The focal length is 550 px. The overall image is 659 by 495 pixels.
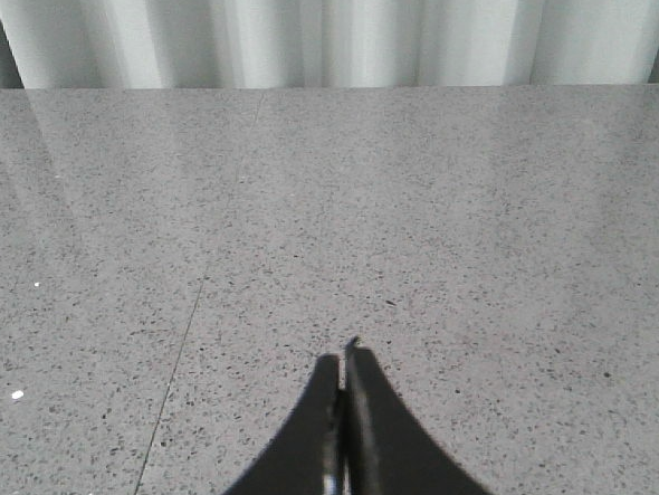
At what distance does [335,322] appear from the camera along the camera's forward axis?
33.5 cm

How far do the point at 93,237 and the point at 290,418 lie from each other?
364 millimetres

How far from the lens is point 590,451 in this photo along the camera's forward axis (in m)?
0.265

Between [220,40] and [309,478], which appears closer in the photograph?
[309,478]

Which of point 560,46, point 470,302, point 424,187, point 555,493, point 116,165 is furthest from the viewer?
point 560,46

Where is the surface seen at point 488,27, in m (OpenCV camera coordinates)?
(0.172, -0.237, 0.593)

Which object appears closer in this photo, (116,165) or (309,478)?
(309,478)

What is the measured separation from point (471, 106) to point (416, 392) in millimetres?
380

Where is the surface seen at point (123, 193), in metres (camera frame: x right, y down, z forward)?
(-0.169, -0.044, 0.456)

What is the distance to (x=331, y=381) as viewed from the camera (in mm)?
98

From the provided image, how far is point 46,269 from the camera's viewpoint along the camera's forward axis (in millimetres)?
381

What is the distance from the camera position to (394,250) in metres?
0.389

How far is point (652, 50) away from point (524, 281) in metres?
0.424

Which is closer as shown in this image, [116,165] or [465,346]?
[465,346]

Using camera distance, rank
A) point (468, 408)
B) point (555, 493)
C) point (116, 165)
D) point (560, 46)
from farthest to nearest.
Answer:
point (560, 46)
point (116, 165)
point (468, 408)
point (555, 493)

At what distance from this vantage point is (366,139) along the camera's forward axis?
526 mm

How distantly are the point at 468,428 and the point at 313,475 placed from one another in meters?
0.225

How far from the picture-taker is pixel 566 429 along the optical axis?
275mm

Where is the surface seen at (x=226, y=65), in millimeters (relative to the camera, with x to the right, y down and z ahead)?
(-121, -214, 648)

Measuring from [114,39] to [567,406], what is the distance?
1.914ft

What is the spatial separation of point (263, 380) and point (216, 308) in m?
0.066

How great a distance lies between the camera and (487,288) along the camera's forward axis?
0.356 metres

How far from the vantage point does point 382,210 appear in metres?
0.429
